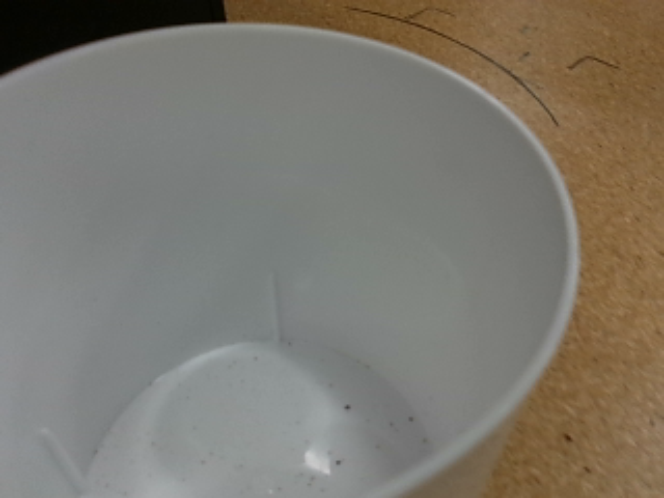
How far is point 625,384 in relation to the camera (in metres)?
0.200

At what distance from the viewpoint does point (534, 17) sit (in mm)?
378

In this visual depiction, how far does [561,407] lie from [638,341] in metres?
0.040

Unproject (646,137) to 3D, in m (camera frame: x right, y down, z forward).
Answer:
(0.139, -0.050, 0.293)

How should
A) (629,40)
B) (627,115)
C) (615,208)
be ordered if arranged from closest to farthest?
(615,208)
(627,115)
(629,40)

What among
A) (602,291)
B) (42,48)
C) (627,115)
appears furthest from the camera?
(627,115)

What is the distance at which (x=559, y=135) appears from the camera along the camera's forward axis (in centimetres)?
29.4

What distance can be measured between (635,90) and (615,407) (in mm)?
191

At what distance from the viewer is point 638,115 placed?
12.05 inches

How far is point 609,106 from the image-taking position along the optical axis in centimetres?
31.1

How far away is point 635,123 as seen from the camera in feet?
0.988

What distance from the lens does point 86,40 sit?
0.180 metres

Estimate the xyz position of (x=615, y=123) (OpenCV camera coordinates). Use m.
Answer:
(0.128, -0.059, 0.301)

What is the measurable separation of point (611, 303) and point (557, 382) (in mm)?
42

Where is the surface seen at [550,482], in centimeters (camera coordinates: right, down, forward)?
(5.8, 6.5, 17.8)

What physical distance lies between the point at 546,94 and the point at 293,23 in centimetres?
15.1

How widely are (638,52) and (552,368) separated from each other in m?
0.225

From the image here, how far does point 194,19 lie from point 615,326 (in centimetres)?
17.0

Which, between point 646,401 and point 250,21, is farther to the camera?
point 250,21

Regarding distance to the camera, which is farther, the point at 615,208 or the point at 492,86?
the point at 492,86

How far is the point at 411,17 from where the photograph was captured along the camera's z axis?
0.379 m

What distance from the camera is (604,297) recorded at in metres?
0.225

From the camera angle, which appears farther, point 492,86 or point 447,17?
point 447,17
